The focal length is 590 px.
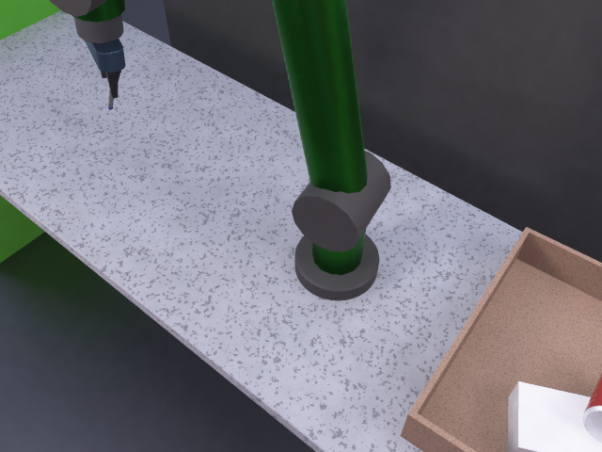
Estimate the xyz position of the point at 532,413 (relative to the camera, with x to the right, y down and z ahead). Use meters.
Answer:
(0.312, 0.253, 0.792)

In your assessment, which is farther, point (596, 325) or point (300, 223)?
point (596, 325)

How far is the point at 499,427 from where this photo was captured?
83.4cm

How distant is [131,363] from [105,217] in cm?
64.6

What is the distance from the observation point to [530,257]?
3.302ft

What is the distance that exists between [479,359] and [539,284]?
0.19 m

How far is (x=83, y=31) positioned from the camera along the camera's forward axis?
2.865 feet

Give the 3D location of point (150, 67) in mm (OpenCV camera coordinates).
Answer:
(-357, -375, 1390)

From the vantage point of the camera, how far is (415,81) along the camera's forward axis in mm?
1382

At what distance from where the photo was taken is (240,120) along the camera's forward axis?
4.162 ft

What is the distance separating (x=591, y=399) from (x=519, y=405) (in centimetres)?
8.9

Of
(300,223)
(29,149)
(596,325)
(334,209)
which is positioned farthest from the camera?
(29,149)

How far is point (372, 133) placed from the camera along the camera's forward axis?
1580 mm

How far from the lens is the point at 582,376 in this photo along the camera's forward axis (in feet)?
2.91

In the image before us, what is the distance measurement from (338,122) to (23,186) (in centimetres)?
70.2

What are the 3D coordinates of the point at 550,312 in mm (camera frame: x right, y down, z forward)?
(407, 140, 958)

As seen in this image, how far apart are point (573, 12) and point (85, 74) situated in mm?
1040

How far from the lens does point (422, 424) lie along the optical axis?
76.3cm

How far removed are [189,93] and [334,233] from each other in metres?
0.64

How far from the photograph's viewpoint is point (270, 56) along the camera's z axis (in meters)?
1.66

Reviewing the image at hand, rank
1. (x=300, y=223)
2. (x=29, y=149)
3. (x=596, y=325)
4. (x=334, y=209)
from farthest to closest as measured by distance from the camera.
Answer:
(x=29, y=149) → (x=596, y=325) → (x=300, y=223) → (x=334, y=209)
